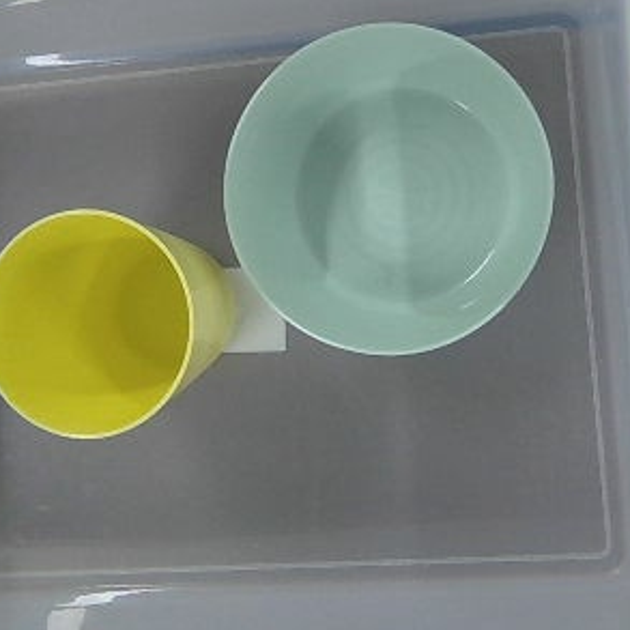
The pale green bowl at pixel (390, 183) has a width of 120 millimeters.
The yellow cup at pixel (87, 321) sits 394 millimeters from the camera.
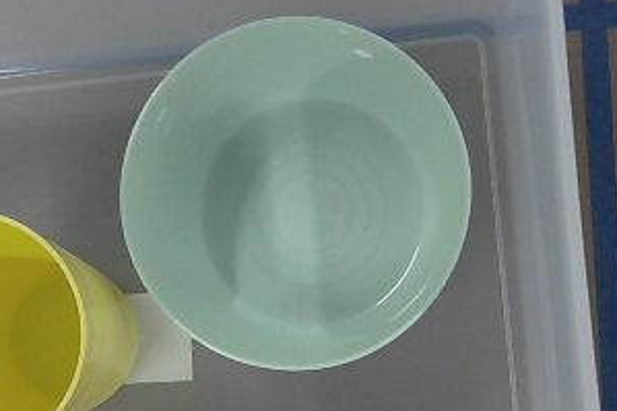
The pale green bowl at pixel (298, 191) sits 366 millimeters from the camera.
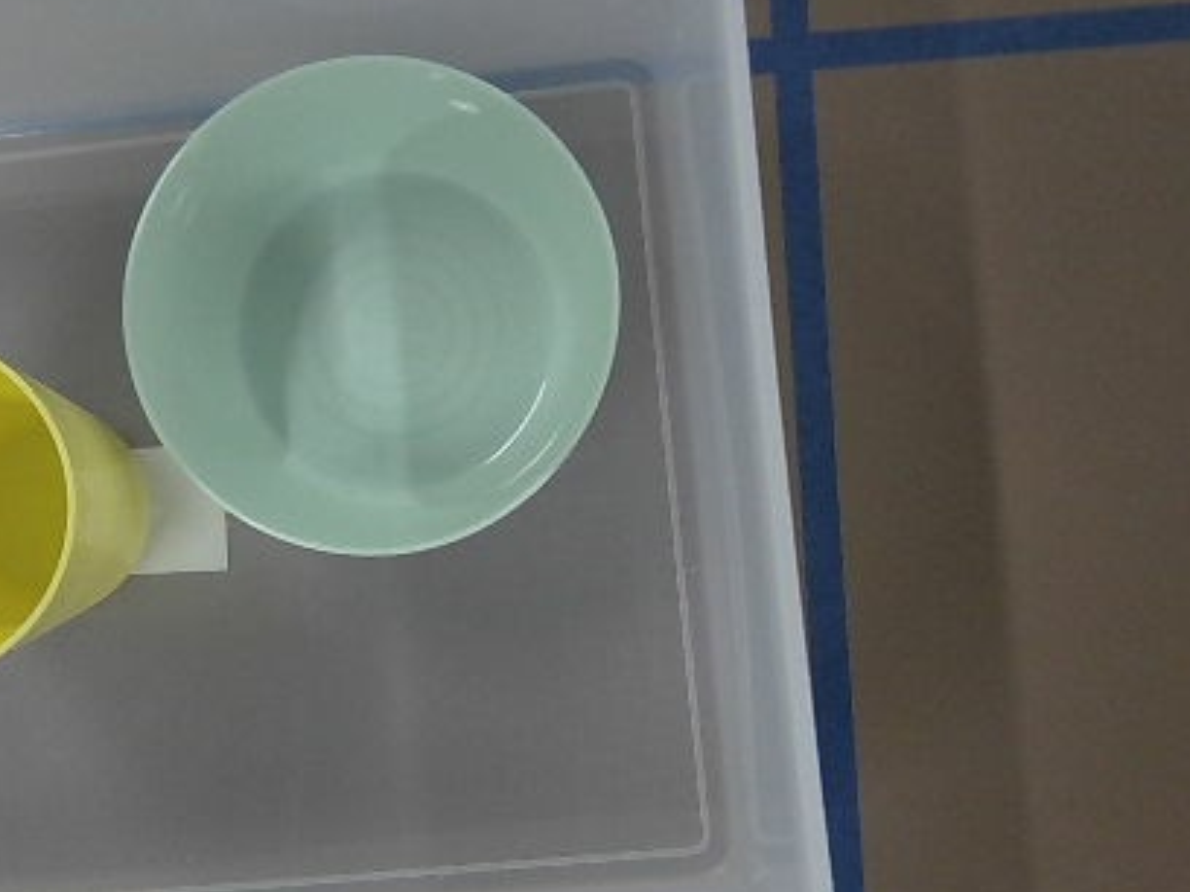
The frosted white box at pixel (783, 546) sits 270 millimeters from the camera.
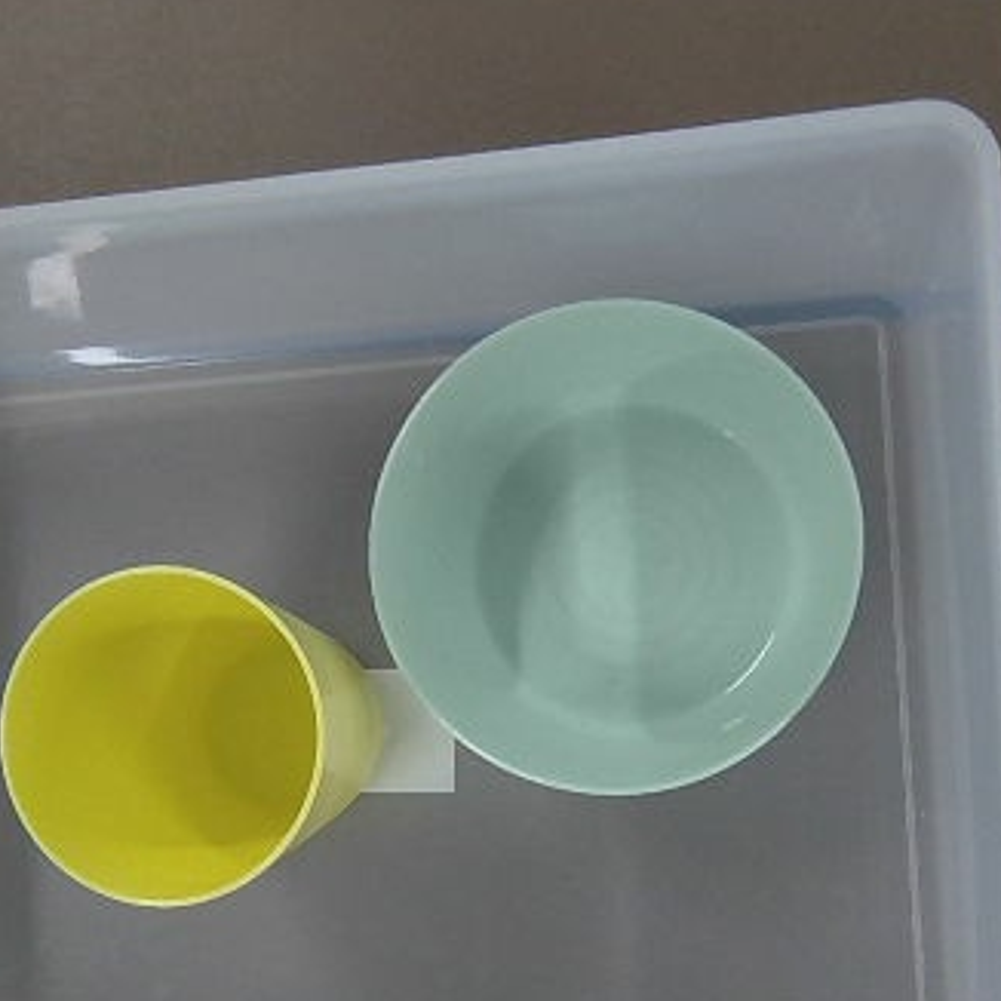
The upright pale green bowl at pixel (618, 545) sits 385 millimeters from the camera.
